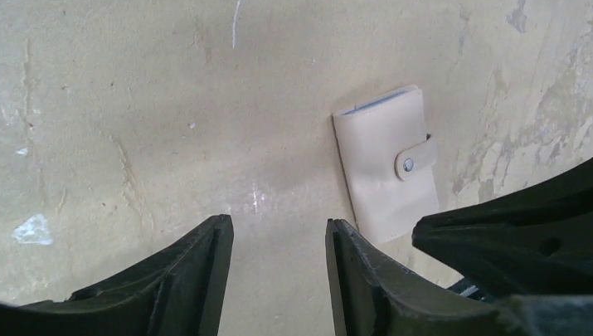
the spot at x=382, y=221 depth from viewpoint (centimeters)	27.6
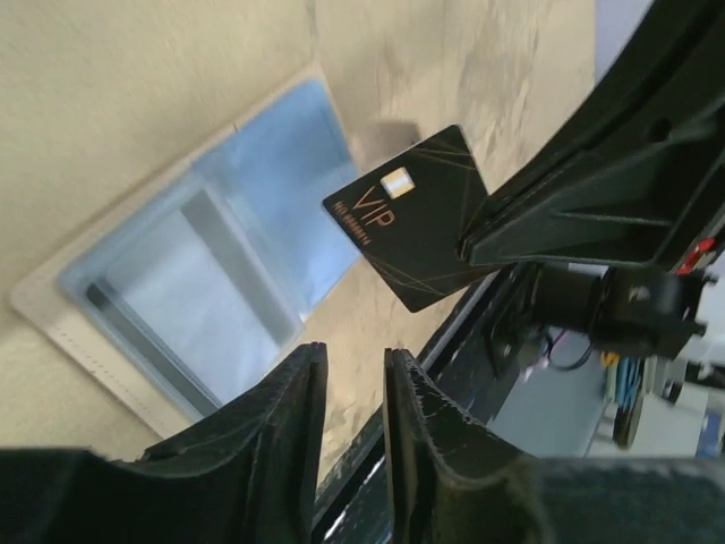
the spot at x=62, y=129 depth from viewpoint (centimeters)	15.7
